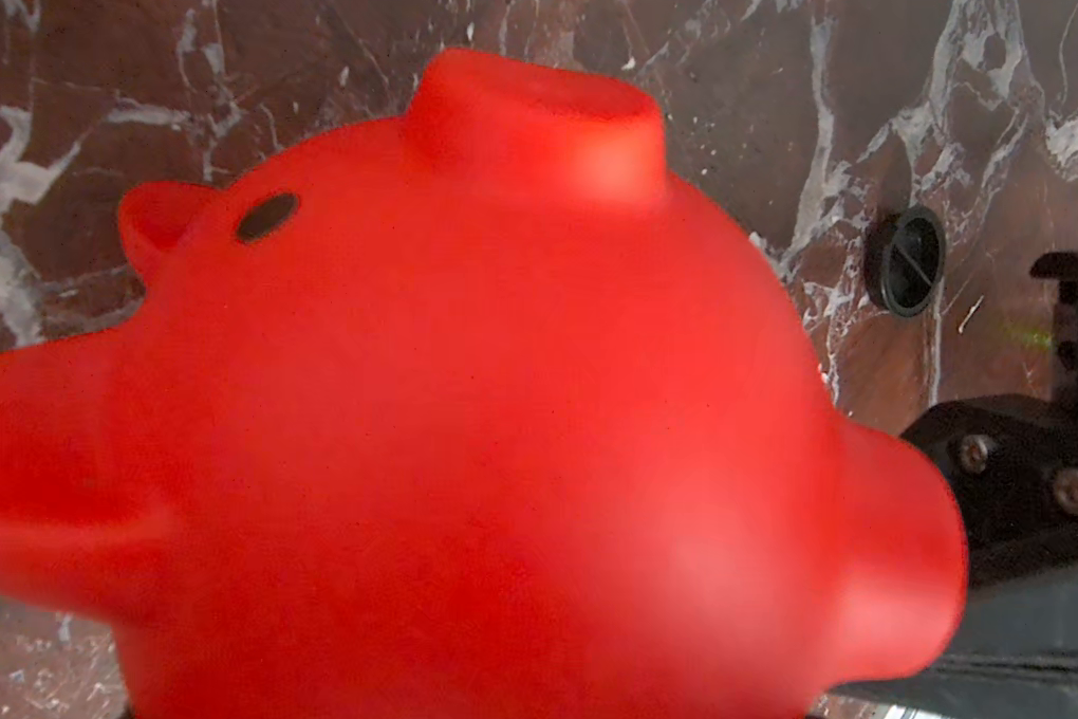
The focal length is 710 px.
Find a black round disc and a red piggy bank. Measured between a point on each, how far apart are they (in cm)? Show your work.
Black round disc: at (905, 241), depth: about 23.9 cm
Red piggy bank: at (461, 501), depth: about 6.6 cm
Gap across the image: about 15.7 cm
Depth gap = 23.9 - 6.6 = 17.3 cm
Straight-line distance = sqrt(gap across the image^2 + depth gap^2) = sqrt(15.7^2 + 17.3^2) = 23.4 cm
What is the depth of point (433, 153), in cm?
7.6
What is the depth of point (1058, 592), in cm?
10.1
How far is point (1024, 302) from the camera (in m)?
0.291
